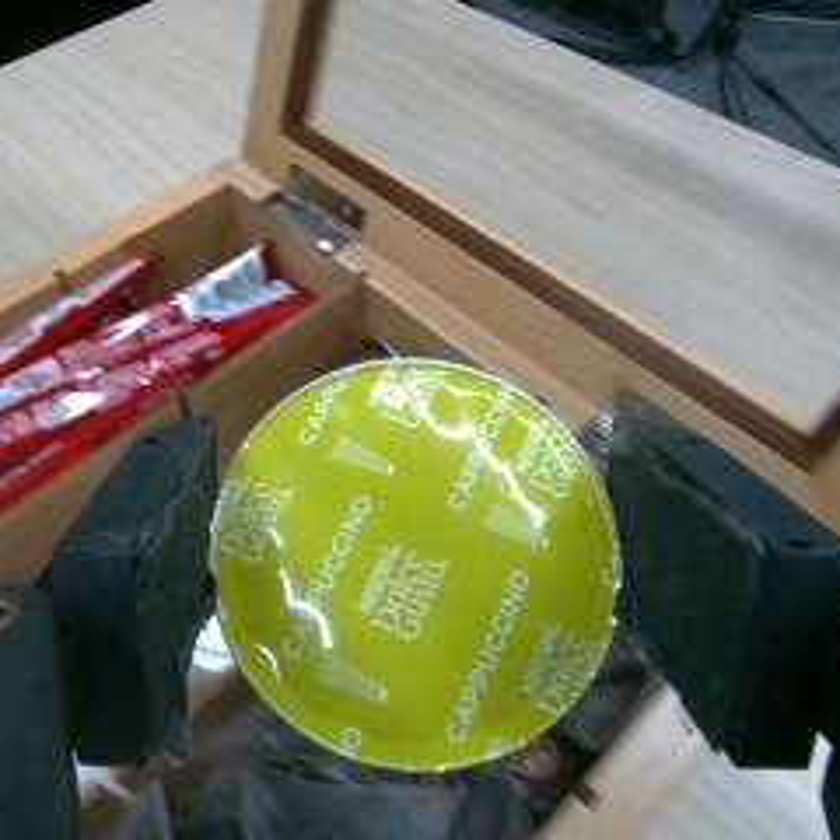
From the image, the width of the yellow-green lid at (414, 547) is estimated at 0.045 metres.
